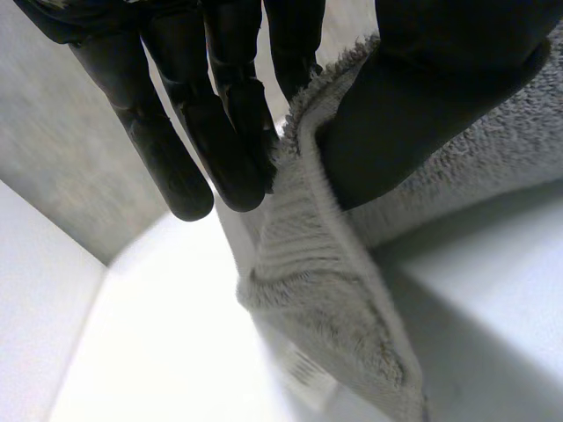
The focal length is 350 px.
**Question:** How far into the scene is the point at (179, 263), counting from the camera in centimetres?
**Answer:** 42.8 centimeters.

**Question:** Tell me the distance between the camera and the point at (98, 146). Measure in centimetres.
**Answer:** 58.4 centimeters.

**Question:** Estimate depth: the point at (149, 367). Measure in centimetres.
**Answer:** 30.2 centimeters.

